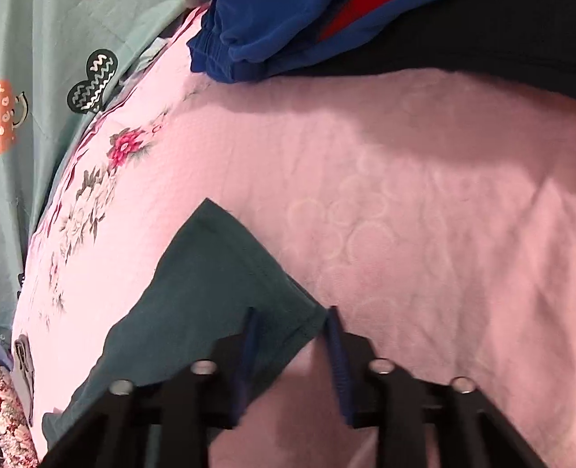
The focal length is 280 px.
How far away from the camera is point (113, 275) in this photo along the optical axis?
229mm

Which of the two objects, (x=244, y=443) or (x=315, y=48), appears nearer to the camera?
(x=244, y=443)

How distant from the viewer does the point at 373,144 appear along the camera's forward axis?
14.5 centimetres

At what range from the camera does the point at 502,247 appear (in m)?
0.083

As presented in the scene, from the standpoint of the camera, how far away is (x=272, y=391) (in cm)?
11.1

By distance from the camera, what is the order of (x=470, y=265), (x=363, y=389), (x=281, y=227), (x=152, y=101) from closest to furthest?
1. (x=363, y=389)
2. (x=470, y=265)
3. (x=281, y=227)
4. (x=152, y=101)

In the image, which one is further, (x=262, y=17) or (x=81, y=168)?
(x=81, y=168)

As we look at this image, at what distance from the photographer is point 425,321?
9.2 cm

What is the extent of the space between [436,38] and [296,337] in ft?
0.624

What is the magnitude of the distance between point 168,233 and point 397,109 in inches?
7.36

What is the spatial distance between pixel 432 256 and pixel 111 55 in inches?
25.78

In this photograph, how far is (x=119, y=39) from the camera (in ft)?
1.274

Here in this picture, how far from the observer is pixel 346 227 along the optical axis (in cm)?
13.2

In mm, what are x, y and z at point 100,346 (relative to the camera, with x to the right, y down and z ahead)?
(-185, 107, 206)

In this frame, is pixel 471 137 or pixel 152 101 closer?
pixel 471 137

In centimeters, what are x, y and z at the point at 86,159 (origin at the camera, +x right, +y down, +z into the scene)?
(-38.3, -14.6, 40.8)

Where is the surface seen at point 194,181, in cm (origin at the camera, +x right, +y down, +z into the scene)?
(-7.8, -4.5, 21.8)

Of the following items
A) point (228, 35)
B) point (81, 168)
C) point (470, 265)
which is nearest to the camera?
point (470, 265)

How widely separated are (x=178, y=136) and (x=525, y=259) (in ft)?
1.021

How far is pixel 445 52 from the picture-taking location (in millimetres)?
123

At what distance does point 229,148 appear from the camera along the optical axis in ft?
0.699

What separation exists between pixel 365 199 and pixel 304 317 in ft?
0.213

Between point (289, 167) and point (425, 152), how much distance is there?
0.083 meters
